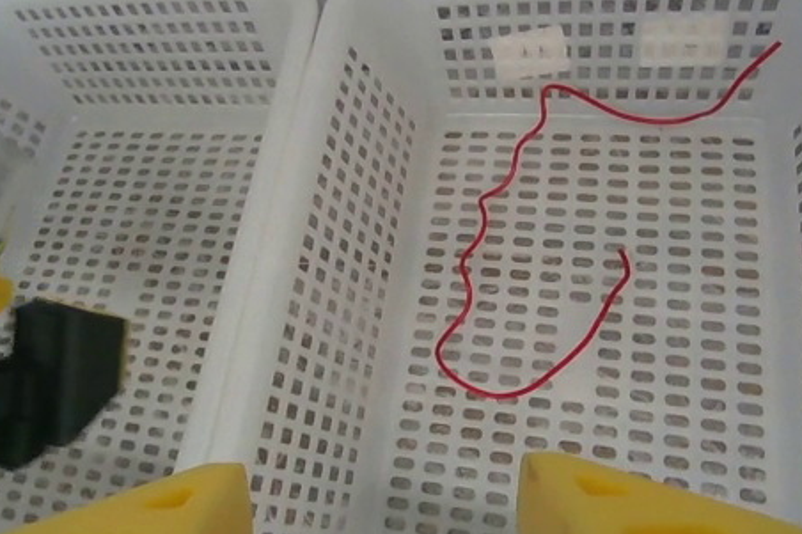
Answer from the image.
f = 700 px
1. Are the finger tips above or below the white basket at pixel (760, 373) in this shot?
Below
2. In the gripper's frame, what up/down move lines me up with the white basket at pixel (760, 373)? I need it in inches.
Down: 5.1 inches
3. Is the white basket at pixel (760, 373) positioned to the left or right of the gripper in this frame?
Right
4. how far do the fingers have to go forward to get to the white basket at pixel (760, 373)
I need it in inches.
Approx. 7.7 inches
